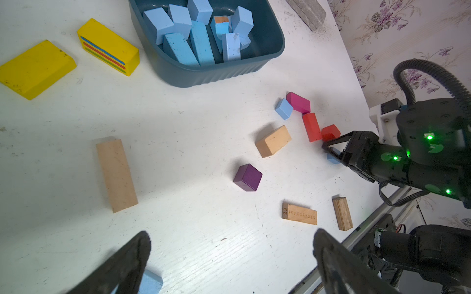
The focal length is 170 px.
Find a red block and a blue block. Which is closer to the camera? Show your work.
Red block: at (309, 118), depth ~ 37.3 cm
Blue block: at (157, 20), depth ~ 23.3 cm
Compare the depths: 23.3 < 37.3
Answer: blue block
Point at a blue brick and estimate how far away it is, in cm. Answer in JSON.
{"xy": [177, 49], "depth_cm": 23.8}
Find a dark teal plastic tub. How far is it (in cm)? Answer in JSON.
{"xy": [169, 66], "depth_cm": 19.9}
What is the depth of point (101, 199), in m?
0.186
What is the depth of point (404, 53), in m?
0.530
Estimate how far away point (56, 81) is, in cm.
19.1
